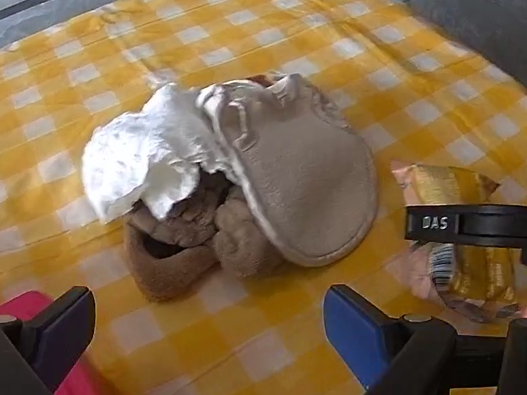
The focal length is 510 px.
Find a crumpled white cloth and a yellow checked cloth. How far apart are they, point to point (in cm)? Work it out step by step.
Crumpled white cloth: pixel (139, 163), depth ~ 30.0 cm
Yellow checked cloth: pixel (275, 26), depth ~ 51.2 cm
Difference across the image ~ 18.4 cm
Depth difference = 51.2 - 30.0 = 21.2 cm
Total distance = sqrt(difference across the image**2 + depth difference**2) = sqrt(18.4**2 + 21.2**2) = 28.1 cm
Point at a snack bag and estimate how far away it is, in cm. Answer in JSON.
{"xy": [479, 272], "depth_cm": 26.2}
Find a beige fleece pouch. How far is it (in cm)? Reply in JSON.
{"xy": [302, 190], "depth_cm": 31.5}
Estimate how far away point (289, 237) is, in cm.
30.1
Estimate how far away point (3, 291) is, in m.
0.327
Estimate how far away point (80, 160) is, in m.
0.406
